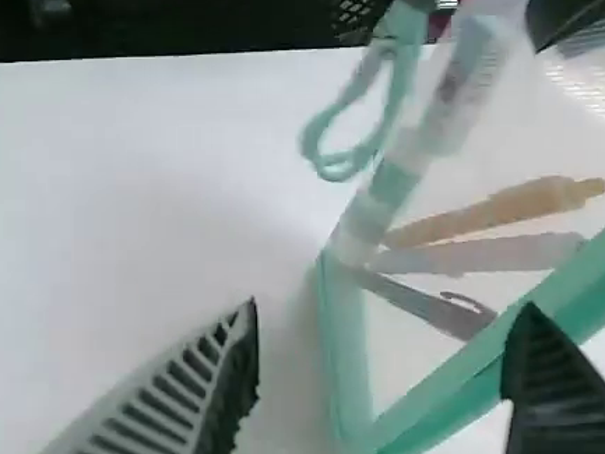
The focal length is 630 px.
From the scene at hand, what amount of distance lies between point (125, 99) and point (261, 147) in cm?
11.2

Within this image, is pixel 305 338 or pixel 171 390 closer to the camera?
pixel 171 390

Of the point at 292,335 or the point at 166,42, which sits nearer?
the point at 292,335

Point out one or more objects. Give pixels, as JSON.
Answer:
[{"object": "pouch", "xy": [574, 263]}, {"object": "orange pen", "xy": [505, 208]}, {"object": "grey pen", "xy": [475, 254]}]

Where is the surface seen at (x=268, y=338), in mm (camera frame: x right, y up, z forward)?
(-17, -55, 314)

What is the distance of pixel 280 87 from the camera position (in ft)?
1.496

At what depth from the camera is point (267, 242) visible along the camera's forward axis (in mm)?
355

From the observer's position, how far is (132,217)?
0.367 metres

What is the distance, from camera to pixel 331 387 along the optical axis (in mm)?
290

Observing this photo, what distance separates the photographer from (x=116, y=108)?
43.7 cm

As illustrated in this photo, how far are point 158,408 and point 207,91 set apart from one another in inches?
14.88

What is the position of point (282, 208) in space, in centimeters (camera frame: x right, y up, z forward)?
(-1.2, 1.1, 37.3)

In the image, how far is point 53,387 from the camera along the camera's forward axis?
0.963 ft

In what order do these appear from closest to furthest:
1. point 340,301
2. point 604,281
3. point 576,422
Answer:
point 576,422 → point 604,281 → point 340,301

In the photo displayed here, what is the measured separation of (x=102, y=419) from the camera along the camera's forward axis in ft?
0.307

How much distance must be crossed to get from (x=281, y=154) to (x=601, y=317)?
0.900 ft

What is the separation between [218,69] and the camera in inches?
18.51

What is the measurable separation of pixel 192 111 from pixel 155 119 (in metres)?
0.026
